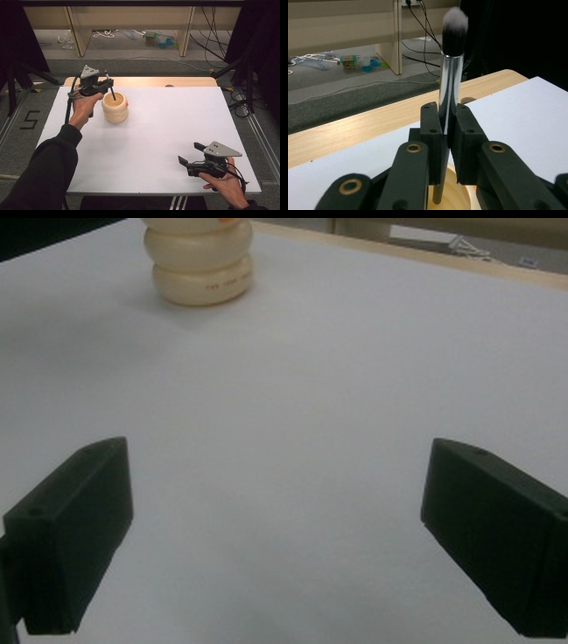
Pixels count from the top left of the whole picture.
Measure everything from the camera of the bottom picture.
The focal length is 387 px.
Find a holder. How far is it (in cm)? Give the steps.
Position in the image: (199, 259)
Endpoints: (153, 262), (251, 262)
Size in pixels = 251 − 153 = 98 px
Actual size ≈ 9.2 cm
Depth = focal length × actual size / size in pixels = 387 × 9.2 / 98 = 36.3 cm
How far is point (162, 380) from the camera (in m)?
0.292
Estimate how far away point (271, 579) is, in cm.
17.6
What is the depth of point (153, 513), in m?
0.206
